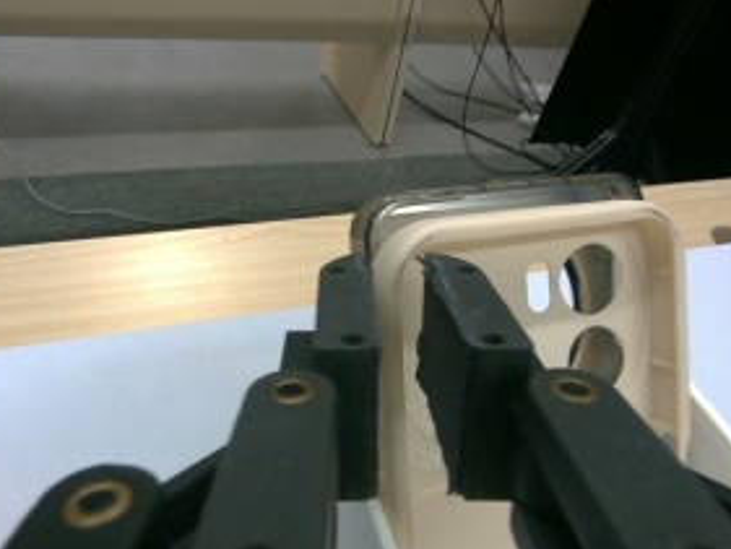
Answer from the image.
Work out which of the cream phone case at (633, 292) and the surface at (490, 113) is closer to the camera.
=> cream phone case at (633, 292)
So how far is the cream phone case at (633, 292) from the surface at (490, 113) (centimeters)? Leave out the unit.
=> 200.8
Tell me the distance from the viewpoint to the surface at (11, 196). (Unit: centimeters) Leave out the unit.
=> 134.7
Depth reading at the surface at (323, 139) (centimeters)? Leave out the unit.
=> 173.2
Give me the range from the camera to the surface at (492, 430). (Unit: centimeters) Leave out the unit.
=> 7.9
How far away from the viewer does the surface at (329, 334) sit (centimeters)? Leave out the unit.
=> 8.1
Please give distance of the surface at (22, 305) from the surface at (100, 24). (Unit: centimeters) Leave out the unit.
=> 125.3
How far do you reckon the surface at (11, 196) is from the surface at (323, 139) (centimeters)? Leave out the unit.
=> 86.6
